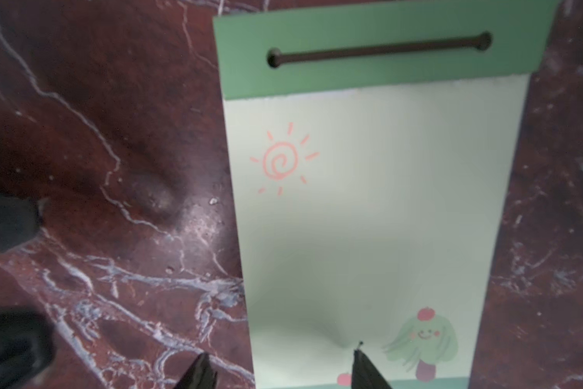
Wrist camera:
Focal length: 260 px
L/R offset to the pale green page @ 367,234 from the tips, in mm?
right by 30
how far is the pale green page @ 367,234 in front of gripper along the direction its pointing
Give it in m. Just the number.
0.016
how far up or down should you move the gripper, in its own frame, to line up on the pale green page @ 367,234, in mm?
up by 42
